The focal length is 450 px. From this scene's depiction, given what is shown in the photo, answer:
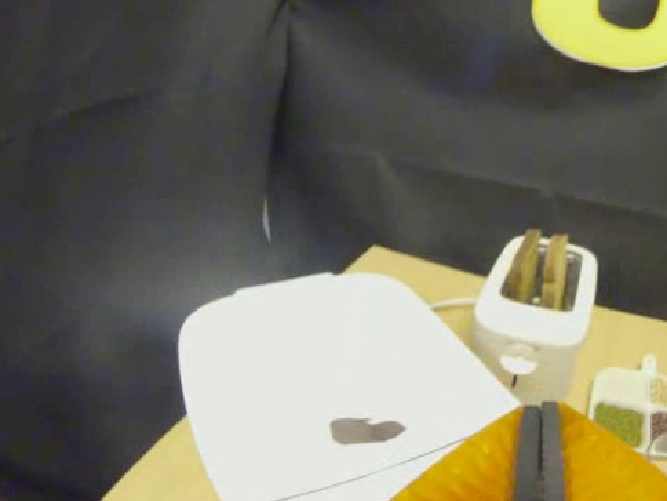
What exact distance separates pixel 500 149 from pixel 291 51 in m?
0.54

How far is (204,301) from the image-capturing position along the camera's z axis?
1.03m

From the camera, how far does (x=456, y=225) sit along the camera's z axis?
0.87 m

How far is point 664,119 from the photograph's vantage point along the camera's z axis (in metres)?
0.56

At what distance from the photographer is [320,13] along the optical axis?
0.84 metres

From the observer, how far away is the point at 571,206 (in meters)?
0.72

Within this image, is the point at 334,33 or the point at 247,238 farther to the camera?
the point at 247,238

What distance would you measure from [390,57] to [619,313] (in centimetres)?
72.8

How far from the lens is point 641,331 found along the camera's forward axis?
0.62m

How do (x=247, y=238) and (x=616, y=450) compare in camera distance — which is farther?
(x=247, y=238)

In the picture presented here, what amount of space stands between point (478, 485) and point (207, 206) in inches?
36.51

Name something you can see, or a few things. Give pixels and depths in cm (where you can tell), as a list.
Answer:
- white toaster [536, 313]: 45.4 cm
- white rice cooker [324, 389]

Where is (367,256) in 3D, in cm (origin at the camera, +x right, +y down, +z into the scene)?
(7.3, 1.3, 95.4)

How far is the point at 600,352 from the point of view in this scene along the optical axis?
593 millimetres

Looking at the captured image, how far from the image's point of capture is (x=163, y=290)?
3.068 feet

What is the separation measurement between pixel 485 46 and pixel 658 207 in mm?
474

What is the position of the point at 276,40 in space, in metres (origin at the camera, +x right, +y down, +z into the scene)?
(-0.170, -0.496, 0.874)

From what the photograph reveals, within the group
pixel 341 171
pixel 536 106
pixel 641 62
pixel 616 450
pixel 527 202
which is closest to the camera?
pixel 616 450
